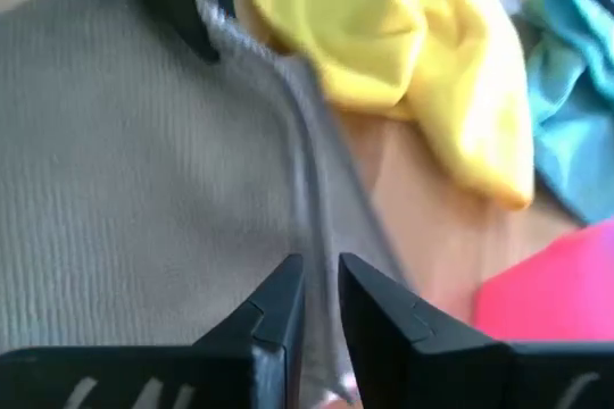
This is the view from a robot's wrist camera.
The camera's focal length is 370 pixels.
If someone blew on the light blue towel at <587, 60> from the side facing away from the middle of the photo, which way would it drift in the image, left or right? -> left
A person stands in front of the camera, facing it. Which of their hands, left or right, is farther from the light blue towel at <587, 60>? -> right
